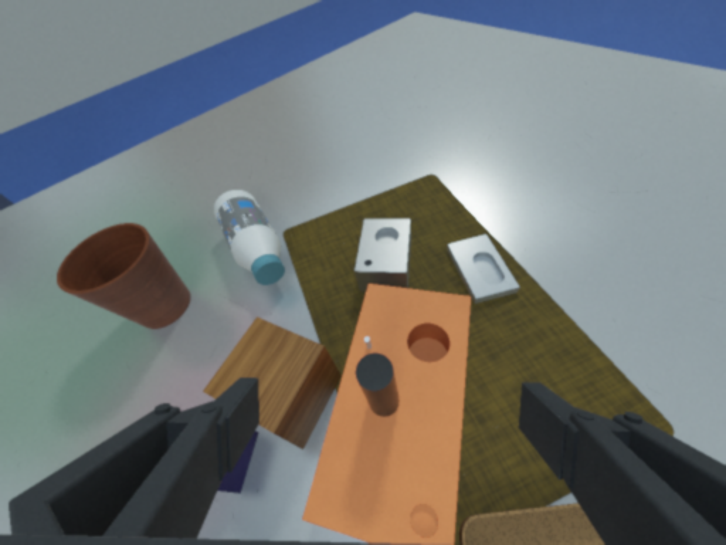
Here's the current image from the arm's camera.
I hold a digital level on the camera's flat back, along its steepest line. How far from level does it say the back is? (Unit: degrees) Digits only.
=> 38
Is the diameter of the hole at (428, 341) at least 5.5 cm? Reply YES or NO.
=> NO.
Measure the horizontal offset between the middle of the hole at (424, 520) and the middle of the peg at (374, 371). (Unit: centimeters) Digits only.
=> 6.9
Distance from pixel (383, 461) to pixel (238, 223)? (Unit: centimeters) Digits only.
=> 25.5
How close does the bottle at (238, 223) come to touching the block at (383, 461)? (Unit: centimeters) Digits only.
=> 9.1
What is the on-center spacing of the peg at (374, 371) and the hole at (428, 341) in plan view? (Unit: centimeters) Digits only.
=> 5.5
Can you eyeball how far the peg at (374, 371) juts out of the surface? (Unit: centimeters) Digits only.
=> 5.8
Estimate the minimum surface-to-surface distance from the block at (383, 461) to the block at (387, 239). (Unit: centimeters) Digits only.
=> 1.1
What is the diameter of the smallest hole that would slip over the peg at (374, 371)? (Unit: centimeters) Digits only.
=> 2.1
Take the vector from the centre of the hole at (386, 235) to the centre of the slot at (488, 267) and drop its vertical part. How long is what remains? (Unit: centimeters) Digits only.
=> 9.6
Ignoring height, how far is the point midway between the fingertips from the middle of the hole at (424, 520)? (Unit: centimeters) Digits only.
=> 4.1
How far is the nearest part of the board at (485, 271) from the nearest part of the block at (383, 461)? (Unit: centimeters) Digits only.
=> 1.4
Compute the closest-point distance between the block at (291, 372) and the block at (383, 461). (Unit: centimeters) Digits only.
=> 0.9
